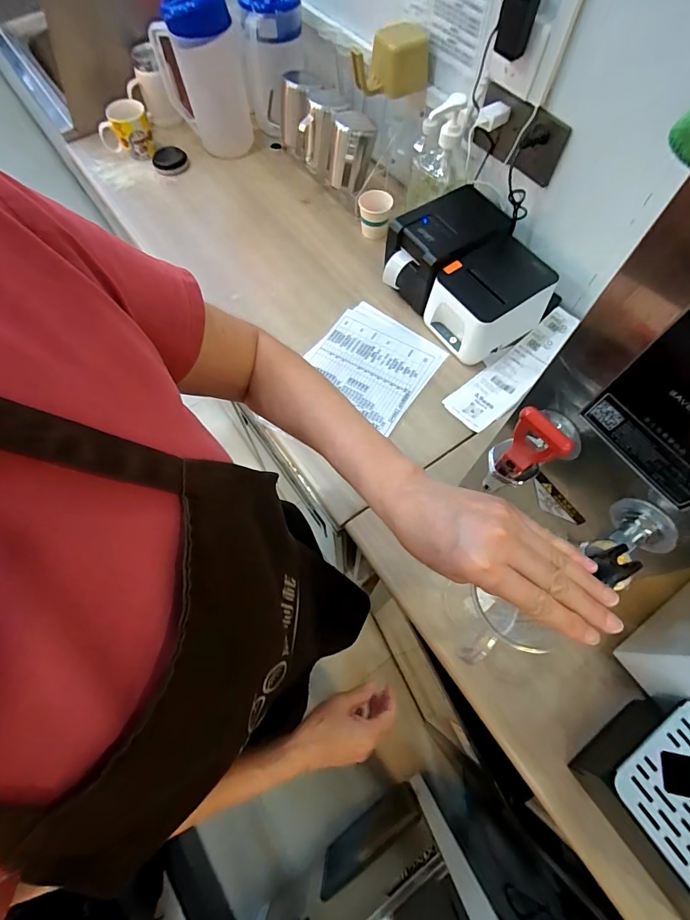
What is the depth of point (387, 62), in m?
0.71
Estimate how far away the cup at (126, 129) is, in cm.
97.2
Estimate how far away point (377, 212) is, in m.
0.84
